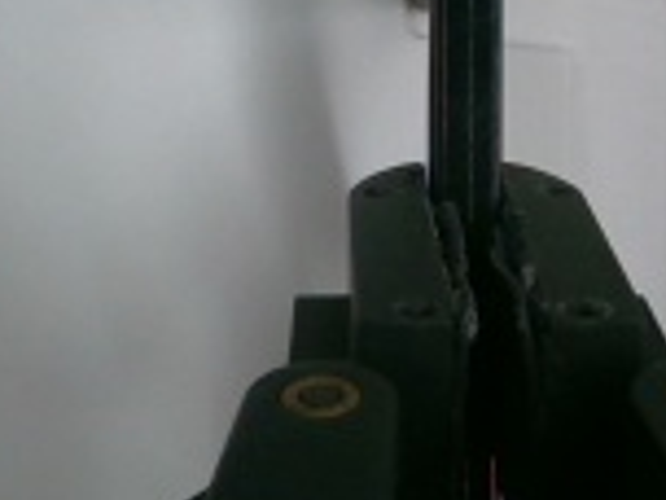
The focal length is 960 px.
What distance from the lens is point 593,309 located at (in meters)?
0.081

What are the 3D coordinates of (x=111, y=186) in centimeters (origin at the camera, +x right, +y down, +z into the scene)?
(-4.0, -1.2, 17.4)

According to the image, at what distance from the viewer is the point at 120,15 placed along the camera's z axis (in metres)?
0.171

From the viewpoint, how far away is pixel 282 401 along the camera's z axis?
0.073 metres

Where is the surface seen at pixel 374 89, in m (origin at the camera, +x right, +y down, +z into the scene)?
(0.008, -0.032, 0.187)

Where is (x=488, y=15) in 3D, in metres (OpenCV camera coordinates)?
(0.016, -0.025, 0.098)

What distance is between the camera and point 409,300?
0.269 ft

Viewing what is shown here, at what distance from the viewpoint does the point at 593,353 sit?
0.078 m

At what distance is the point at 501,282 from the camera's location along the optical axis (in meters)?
0.090

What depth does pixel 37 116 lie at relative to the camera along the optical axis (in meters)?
0.169

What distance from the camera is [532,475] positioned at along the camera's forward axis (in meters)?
0.080

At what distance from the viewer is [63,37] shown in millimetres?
169
